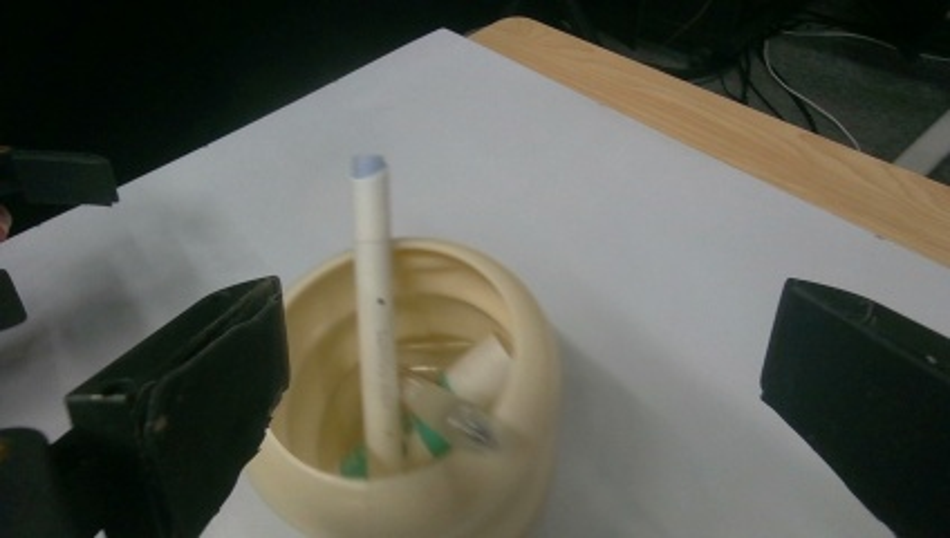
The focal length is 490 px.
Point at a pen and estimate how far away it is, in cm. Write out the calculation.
Location: (375, 326)
Endpoints: (356, 314), (392, 312)
Span in pixels = √((392 - 356)² + (314 - 312)²) = 36 px
Real span ≈ 1.2 cm
Distance = focal length × real span / span in pixels = 490 × 1.2 / 36 = 16.3 cm
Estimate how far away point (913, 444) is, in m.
0.06
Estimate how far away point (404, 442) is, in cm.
17.5
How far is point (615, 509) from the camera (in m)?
0.20
